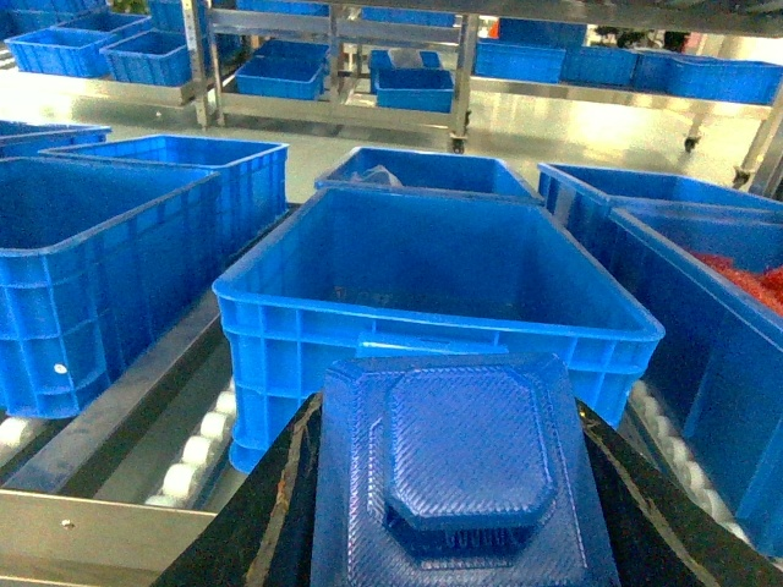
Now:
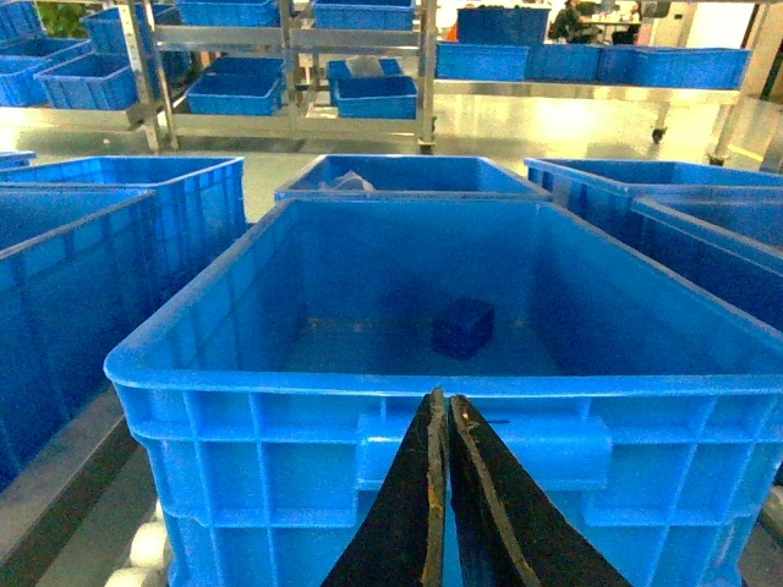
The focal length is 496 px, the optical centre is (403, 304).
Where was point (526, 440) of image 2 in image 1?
[456, 353]
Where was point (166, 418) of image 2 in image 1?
[245, 322]
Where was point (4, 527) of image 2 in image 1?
[121, 400]
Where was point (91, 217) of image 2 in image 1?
[176, 191]
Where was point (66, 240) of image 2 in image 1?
[160, 207]
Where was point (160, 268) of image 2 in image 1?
[218, 235]
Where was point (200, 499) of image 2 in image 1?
[259, 376]
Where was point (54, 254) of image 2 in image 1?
[152, 218]
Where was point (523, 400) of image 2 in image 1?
[458, 329]
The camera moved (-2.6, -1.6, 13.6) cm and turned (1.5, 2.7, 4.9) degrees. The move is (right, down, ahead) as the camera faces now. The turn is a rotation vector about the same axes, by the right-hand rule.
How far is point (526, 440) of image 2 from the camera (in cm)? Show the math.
Match in image 1: (456, 353)
Lens distortion: small
Without the rotation = (456, 353) rotated by (-1.5, -2.7, -4.9) degrees = (437, 362)
Disparity in x = 437 - 526 = -89 px
Pixels from centre = 437 - 403 = 34 px
Depth = (focal length * move right - pixels from centre * move ahead) / disparity = (496 * (-2.6) - 34 * 13.6) / (-89) = (-1289.6 - 462.4) / (-89) = -1752 / (-89) = 19.7 cm
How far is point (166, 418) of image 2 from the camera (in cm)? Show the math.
Match in image 1: (245, 322)
Lens distortion: small
Without the rotation = (245, 322) rotated by (-1.5, -2.7, -4.9) degrees = (221, 350)
Disparity in y = 350 - 418 = -68 px
Pixels from centre = 350 - 304 = 46 px
Depth = (focal length * move down - pixels from centre * move ahead) / disparity = (496 * (-1.6) - 46 * 13.6) / (-68) = (-793.6 - 625.6) / (-68) = -1419.2 / (-68) = 20.9 cm
